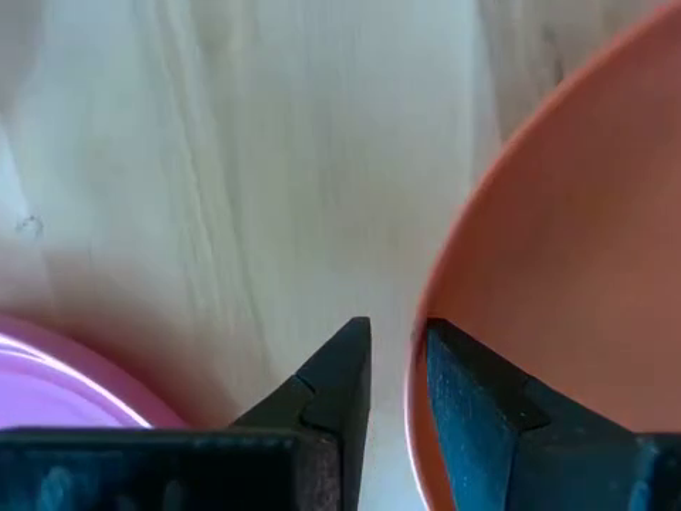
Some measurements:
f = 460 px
Of the pair pixel (48, 398) and pixel (263, 159), the one farther out is pixel (48, 398).
Of the pair pixel (627, 237) and pixel (61, 318), the one farther out is pixel (61, 318).
Of the pair pixel (677, 372) and pixel (75, 271), the one farther out is pixel (75, 271).
